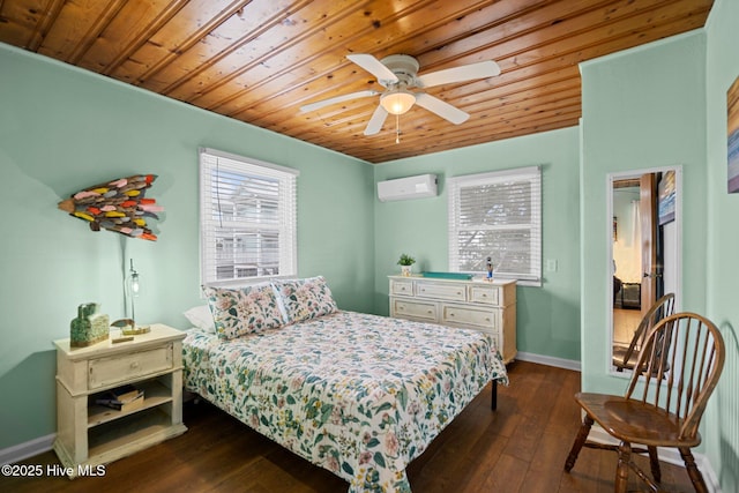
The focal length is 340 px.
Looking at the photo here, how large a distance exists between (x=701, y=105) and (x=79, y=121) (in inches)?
153

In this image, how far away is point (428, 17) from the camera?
1.76 metres

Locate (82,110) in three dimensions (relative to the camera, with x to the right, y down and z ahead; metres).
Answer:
(-1.97, -0.94, 2.31)

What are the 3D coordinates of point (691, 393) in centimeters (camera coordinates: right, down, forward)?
(142, 65, 148)

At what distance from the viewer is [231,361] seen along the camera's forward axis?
218 centimetres

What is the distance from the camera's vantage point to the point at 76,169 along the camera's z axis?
2.29 m

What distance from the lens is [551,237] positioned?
3596 millimetres

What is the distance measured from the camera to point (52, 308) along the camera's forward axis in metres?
2.19

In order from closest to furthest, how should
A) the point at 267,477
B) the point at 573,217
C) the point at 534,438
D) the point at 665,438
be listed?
1. the point at 665,438
2. the point at 267,477
3. the point at 534,438
4. the point at 573,217

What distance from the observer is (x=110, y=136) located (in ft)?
8.00

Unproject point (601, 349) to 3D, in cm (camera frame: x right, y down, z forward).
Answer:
(154, 68, 224)

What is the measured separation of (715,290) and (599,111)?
1242 millimetres

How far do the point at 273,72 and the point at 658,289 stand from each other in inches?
112

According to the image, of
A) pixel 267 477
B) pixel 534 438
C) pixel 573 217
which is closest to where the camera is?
pixel 267 477

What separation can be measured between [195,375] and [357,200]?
9.47ft

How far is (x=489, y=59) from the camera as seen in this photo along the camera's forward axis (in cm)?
217

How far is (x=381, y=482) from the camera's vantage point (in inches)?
57.4

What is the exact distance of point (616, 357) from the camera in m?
2.19

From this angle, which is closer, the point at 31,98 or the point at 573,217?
the point at 31,98

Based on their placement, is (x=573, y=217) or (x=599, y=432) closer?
(x=599, y=432)

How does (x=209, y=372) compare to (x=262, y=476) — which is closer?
(x=262, y=476)

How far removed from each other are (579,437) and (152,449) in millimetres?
2563

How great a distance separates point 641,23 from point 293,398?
9.07ft
